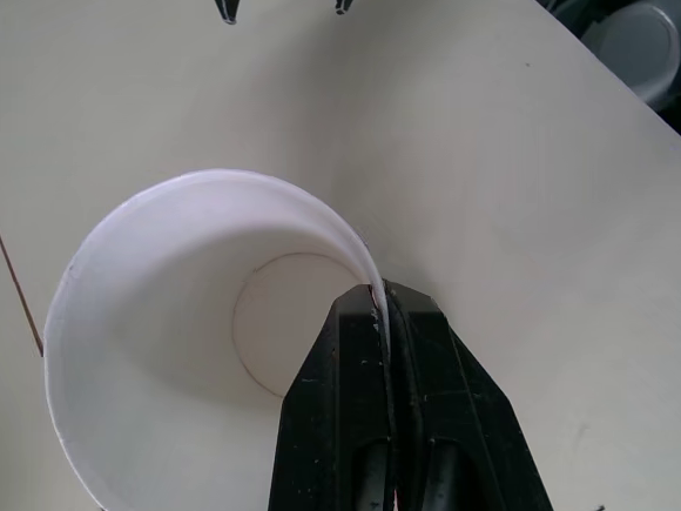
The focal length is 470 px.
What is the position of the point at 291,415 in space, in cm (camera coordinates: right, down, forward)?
(-0.7, 2.1, 6.2)

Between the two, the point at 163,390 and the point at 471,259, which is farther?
the point at 471,259

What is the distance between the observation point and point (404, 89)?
0.282 meters

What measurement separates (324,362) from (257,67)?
0.904ft

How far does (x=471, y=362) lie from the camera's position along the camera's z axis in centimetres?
6.8

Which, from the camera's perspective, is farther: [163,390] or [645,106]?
[645,106]

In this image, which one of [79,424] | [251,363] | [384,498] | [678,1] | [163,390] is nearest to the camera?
[384,498]

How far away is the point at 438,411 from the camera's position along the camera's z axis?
0.061 metres

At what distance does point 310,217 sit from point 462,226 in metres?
0.179

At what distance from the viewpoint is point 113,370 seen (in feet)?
0.315

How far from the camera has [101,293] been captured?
92 mm

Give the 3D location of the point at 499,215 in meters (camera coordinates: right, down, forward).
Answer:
(0.086, -0.022, 0.254)

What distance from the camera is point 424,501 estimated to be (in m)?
0.062

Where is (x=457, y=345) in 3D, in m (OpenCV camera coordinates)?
(0.018, 0.014, 0.070)

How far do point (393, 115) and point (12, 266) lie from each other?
264 millimetres

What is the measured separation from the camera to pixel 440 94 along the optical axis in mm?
278

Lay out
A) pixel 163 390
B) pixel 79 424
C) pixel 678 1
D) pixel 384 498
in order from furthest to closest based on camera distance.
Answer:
pixel 678 1 > pixel 163 390 > pixel 79 424 > pixel 384 498

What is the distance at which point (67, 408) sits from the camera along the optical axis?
84 mm

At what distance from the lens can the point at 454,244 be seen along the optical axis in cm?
25.3

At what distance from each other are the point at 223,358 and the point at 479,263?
0.506 feet

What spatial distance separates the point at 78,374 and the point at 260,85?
249mm
